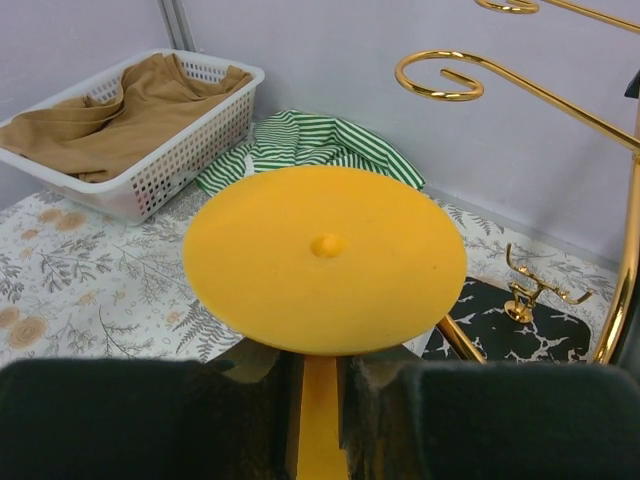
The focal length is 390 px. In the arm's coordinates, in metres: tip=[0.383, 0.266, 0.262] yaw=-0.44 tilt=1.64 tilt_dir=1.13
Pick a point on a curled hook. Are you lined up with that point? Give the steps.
Curled hook: at (554, 100)
Going straight down, the gripper lands at: (321, 293)
Gap right in the image ≈ 0.116 m
Gap up in the image ≈ 0.094 m
Image right, in the arm's axes = (cos(yaw), sin(yaw)) = (cos(-0.44), sin(-0.44)) = (0.905, -0.426)
Image up, in the arm's axes = (-sin(yaw), cos(yaw)) = (0.426, 0.905)
Move = gap right · image right + gap up · image up = 0.116 · (0.905, -0.426) + 0.094 · (0.426, 0.905) = (0.145, 0.036) m
New position = tip + move = (0.383, 0.266) + (0.145, 0.036) = (0.528, 0.302) m
Length of the move = √(0.145² + 0.036²) = 0.149 m
Lined up (within 0.02 m)? 0.149 ≥ 0.02, so no
